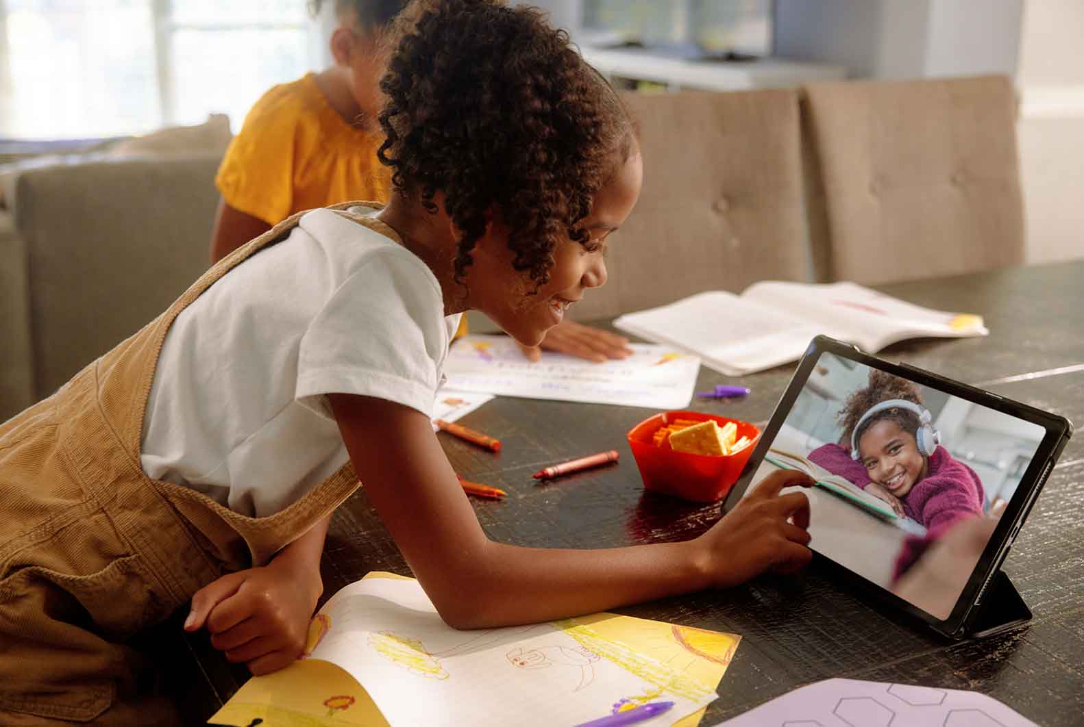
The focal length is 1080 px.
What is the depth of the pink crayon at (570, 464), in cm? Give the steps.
Edges: (533, 477), (619, 455)
Physical span ≈ 8.8 cm
Span in the image = √((619 - 533)² + (477 - 455)²) = 89 px
Distance = focal length · physical span / span in the image = 1080 · 8.8 / 89 = 106.8 cm
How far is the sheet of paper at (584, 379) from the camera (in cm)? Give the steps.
Edges: (446, 360), (696, 379)
Physical span ≈ 31.3 cm
Span in the image = √((696 - 446)² + (379 - 360)²) = 251 px
Distance = focal length · physical span / span in the image = 1080 · 31.3 / 251 = 134.7 cm
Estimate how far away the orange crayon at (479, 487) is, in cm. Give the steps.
Edges: (458, 481), (506, 496)
Physical span ≈ 4.7 cm
Span in the image = √((506 - 458)² + (496 - 481)²) = 50 px
Distance = focal length · physical span / span in the image = 1080 · 4.7 / 50 = 101.5 cm
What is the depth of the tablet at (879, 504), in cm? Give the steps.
Edges: (721, 508), (1030, 613)
Physical span ≈ 25.3 cm
Span in the image = √((1030 - 721)² + (613 - 508)²) = 326 px
Distance = focal length · physical span / span in the image = 1080 · 25.3 / 326 = 83.8 cm
